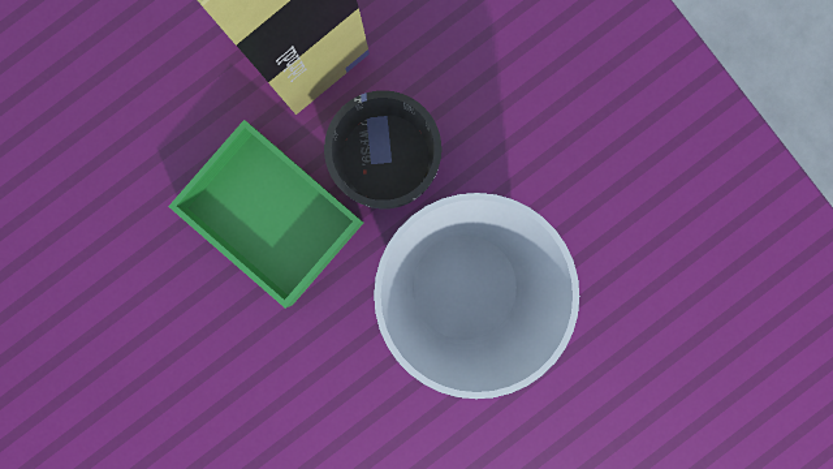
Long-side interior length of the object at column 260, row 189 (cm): 8
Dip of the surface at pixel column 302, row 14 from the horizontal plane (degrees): 90
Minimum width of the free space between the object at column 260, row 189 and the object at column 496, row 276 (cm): 3
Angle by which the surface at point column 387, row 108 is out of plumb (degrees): 5
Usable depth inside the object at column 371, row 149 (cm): 4
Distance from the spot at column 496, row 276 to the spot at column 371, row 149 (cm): 10
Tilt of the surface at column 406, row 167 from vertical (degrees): 90
